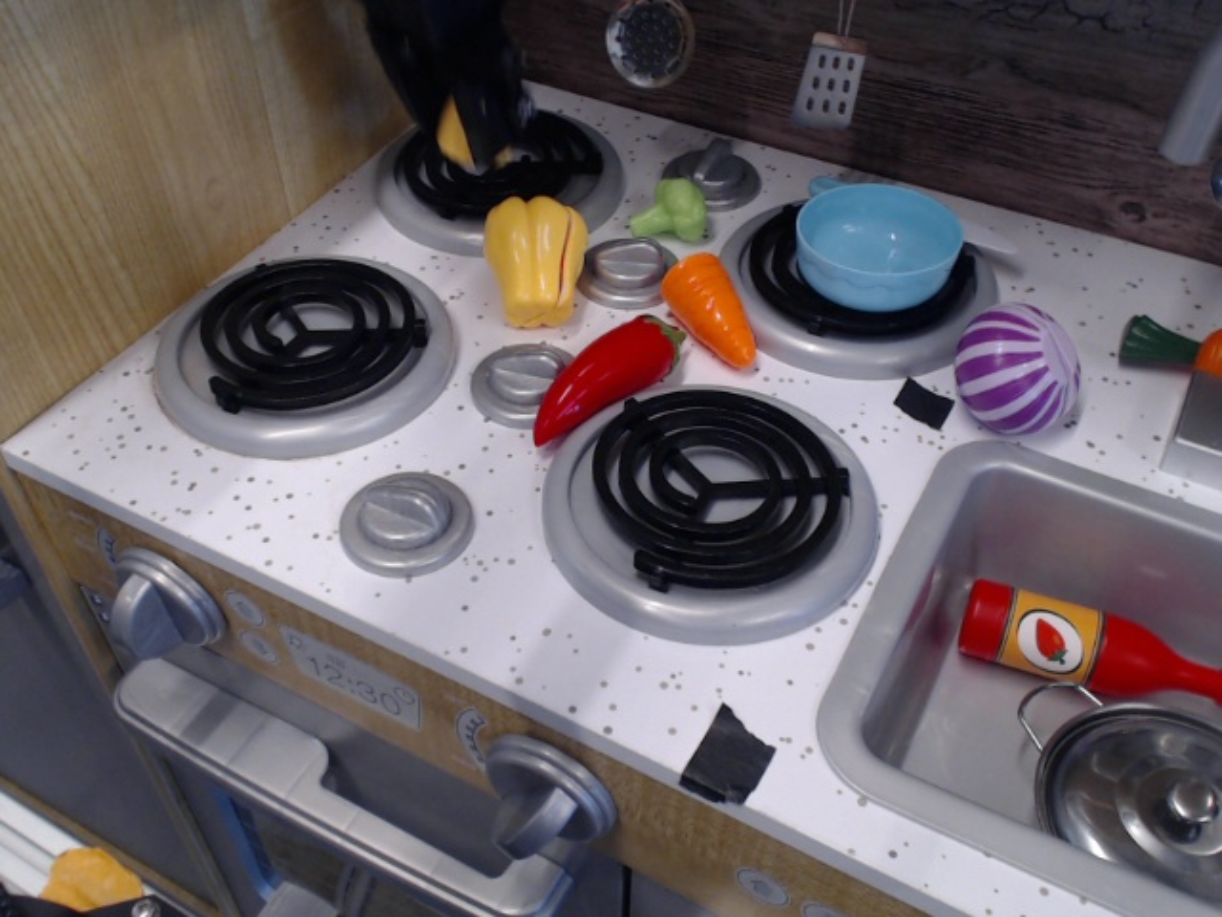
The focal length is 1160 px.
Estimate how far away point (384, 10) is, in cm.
50.1
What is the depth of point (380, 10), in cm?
50.2
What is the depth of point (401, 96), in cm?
53.8
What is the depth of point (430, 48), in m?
0.49
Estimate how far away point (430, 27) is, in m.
0.48
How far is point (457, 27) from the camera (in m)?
0.48
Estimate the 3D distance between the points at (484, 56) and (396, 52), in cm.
5.8
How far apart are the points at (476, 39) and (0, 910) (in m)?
0.37
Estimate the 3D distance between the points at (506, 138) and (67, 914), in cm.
37.8
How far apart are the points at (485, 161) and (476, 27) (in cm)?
6.0
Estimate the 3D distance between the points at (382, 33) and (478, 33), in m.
0.06
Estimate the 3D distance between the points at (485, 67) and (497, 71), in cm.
0.6
